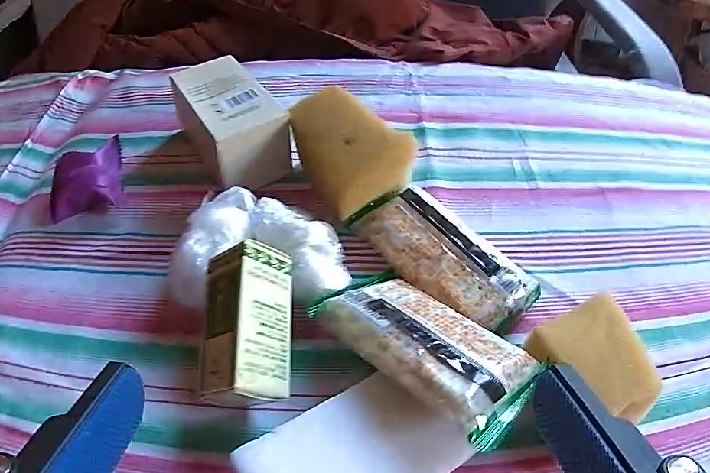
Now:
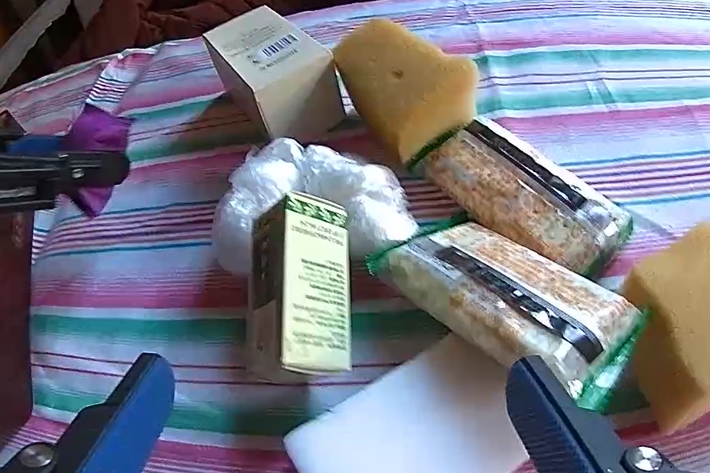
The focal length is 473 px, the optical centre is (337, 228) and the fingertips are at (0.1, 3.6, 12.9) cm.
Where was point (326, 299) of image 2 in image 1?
[272, 336]
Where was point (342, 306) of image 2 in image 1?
[284, 342]
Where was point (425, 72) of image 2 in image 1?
[371, 142]
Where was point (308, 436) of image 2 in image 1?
[253, 453]
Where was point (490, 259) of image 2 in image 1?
[414, 312]
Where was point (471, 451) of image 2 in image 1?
out of view
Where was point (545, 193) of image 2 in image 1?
[465, 259]
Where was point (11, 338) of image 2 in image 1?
out of view
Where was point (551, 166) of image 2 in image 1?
[472, 235]
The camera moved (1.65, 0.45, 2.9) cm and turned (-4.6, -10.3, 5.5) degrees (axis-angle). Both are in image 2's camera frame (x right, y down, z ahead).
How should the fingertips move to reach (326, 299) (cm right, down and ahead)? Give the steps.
In image 1: (272, 336)
Lens distortion: small
Without the rotation = (272, 336) rotated by (4.6, 10.3, -5.5) degrees = (366, 298)
Disparity in x = 366 - 326 = 40 px
Pixels from centre = 366 - 337 = 29 px
Depth = (focal length · move right - pixels from centre · move ahead) / disparity = (473 · 1.65 - 29 · 2.9) / 40 = (780.45 - 84.1) / 40 = 696.35 / 40 = 17.4 cm
Right of the camera = (x - centre x) · depth / focal length = (326 - 337) · 17.4 / 473 = -0.4 cm
Down from the camera = (y - centre y) · depth / focal length = (299 - 228) · 17.4 / 473 = 2.6 cm
Offset = (right, down, depth) - fingertips = (-0.4, 2.6, 17.4) - (0.1, 3.6, 12.9) = (-0.5, -1.0, 4.5) cm
Is that point where the fingertips would close? no
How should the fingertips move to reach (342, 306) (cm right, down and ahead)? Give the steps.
In image 1: (284, 342)
Lens distortion: small
Without the rotation = (284, 342) rotated by (4.6, 10.3, -5.5) degrees = (379, 303)
Disparity in x = 379 - 342 = 37 px
Pixels from centre = 379 - 337 = 42 px
Depth = (focal length · move right - pixels from centre · move ahead) / disparity = (473 · 1.65 - 42 · 2.9) / 37 = (780.45 - 121.8) / 37 = 658.65 / 37 = 17.8 cm
Right of the camera = (x - centre x) · depth / focal length = (342 - 337) · 17.8 / 473 = 0.2 cm
Down from the camera = (y - centre y) · depth / focal length = (306 - 228) · 17.8 / 473 = 2.9 cm
Offset = (right, down, depth) - fingertips = (0.2, 2.9, 17.8) - (0.1, 3.6, 12.9) = (0.1, -0.7, 4.9) cm
Is that point where the fingertips would close? no
